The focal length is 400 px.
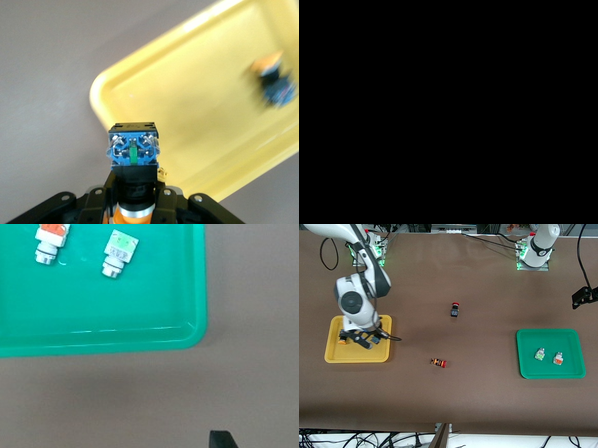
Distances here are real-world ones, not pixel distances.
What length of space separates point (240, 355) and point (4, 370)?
1.147 feet

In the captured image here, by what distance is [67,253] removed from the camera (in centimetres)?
55.1

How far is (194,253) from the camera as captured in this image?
0.532 metres

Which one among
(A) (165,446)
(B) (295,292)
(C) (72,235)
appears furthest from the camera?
(A) (165,446)

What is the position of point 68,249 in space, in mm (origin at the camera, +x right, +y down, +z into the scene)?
(-115, -123, 550)

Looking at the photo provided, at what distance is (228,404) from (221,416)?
0.022m

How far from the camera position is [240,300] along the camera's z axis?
1.904ft

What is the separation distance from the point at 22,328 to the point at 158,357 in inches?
7.99

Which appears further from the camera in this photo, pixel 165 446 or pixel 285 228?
pixel 165 446

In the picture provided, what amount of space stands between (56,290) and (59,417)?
0.194 m

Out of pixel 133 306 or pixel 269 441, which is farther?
pixel 269 441

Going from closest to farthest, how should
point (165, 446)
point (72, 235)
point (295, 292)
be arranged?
point (72, 235), point (295, 292), point (165, 446)

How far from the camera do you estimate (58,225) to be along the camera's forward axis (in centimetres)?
51.4

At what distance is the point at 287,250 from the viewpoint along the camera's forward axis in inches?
22.29

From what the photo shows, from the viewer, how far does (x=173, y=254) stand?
55.8 cm

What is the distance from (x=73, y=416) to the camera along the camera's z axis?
2.001 feet

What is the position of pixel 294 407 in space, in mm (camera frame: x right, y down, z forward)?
(213, 104, 622)

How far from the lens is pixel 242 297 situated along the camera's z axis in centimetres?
57.9

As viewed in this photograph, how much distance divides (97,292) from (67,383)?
0.145m

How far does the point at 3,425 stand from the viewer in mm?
609

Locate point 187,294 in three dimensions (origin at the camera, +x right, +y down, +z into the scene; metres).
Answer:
(0.053, -0.060, 0.567)

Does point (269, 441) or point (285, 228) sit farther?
point (269, 441)

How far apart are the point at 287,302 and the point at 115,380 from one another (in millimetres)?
273
